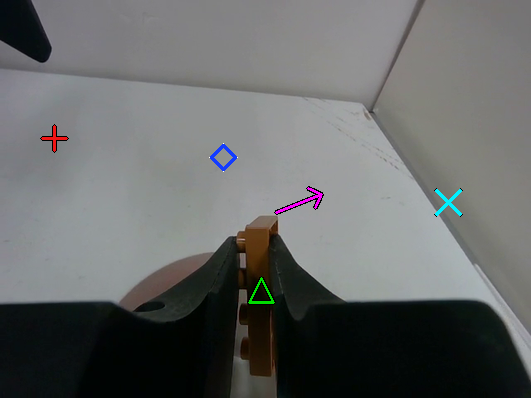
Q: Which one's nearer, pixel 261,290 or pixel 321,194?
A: Pixel 261,290.
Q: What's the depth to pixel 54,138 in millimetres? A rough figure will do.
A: 436 mm.
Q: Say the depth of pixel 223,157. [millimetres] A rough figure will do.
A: 462 mm.
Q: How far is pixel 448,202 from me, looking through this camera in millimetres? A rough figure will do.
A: 466 mm.
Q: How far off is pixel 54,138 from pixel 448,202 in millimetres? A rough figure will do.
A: 553 mm.
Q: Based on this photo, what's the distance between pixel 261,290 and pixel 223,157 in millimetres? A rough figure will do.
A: 349 mm.
